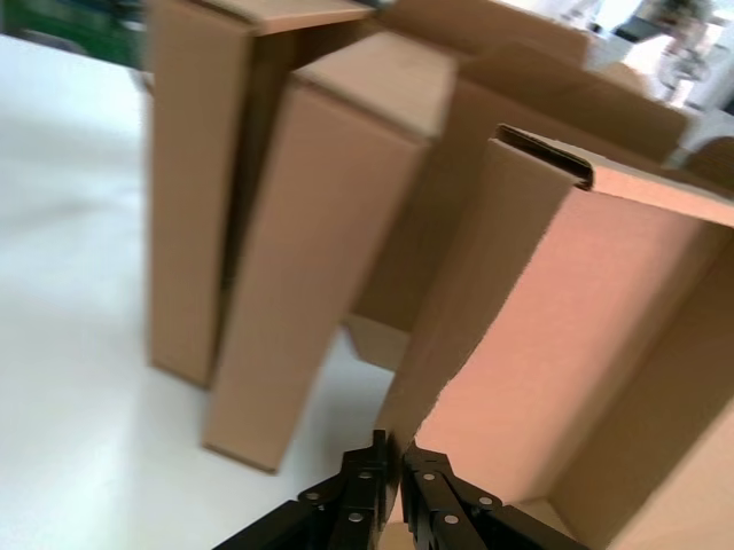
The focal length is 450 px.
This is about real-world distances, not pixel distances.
Please give distance of the spot at (340, 110) from the spot at (142, 220).
Answer:
0.343 m
In this picture, how far from the camera is the spot at (544, 28)?
Answer:
0.293 m
For this image, determine the depth of the spot at (142, 220).
Answer:
0.425 m
I want to know how far the spot at (521, 44) is from the camera.
Answer:
0.266 m
0.1 m — is the spot at (158, 68) closer than that to the camera? Return a boolean.
Answer:
false
Checking: how far is the spot at (521, 44) from the spot at (158, 68)?
Answer:
0.202 m
